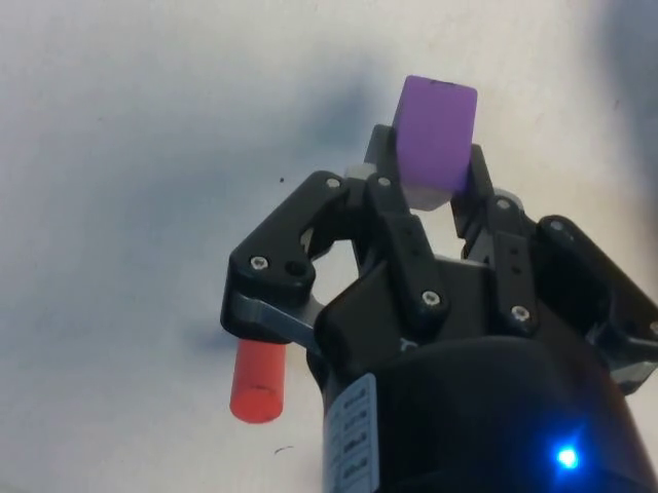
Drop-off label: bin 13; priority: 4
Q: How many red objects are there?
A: There is one red object.
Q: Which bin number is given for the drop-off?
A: The drop-off is bin 13.
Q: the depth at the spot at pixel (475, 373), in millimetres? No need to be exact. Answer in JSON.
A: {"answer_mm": 112}
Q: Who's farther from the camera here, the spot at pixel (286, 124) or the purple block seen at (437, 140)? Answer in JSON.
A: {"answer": "spot at pixel (286, 124)"}
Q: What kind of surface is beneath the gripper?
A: A plain, whitish surface
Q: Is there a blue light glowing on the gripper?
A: Yes, a blue light is glowing on the gripper.
